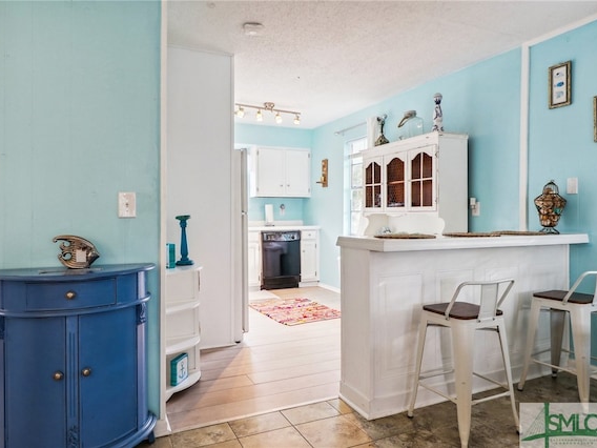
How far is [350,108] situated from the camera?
5.69 m

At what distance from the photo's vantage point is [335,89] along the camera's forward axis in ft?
15.8

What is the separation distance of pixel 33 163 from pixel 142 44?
80 centimetres

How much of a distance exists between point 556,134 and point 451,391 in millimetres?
2102

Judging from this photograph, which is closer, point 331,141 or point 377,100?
point 377,100

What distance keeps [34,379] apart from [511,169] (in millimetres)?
3650

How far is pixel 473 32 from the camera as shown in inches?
130

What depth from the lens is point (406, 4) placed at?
2841 mm

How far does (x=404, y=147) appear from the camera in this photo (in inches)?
170

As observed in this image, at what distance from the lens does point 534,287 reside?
2.95m

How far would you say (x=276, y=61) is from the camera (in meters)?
3.87

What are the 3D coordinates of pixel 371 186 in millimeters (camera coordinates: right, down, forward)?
(835, -427, 4867)

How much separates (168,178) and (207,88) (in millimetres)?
846

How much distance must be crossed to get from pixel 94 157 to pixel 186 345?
1322 millimetres

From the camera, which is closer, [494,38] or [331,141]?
[494,38]

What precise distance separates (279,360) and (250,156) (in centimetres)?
389

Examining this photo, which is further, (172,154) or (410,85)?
(410,85)

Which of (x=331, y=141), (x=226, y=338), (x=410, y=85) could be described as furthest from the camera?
(x=331, y=141)

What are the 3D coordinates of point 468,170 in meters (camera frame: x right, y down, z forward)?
(1.62, -0.51, 4.08)

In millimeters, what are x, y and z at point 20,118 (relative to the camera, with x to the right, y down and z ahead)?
(-1296, -492, 1952)

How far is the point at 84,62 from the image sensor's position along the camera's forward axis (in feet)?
6.75

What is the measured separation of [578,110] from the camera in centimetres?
312

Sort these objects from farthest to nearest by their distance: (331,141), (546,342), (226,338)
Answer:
(331,141)
(226,338)
(546,342)
